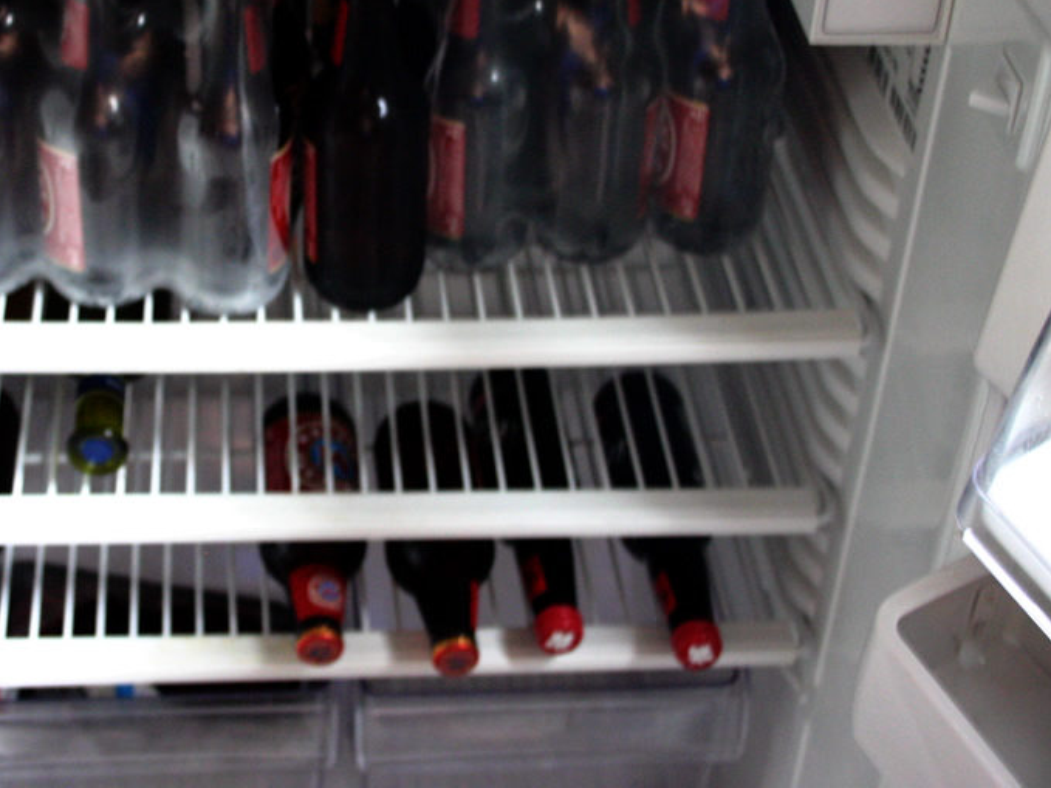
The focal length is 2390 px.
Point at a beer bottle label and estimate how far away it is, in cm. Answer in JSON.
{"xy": [61, 208], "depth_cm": 141.4}
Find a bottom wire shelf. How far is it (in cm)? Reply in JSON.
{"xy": [259, 640], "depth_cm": 154.1}
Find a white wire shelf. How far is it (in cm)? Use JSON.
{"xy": [414, 330], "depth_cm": 142.4}
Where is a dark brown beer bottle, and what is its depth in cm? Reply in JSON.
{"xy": [364, 152], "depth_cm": 142.1}
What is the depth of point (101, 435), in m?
1.52
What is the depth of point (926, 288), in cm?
132.2
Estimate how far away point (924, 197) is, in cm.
131.3
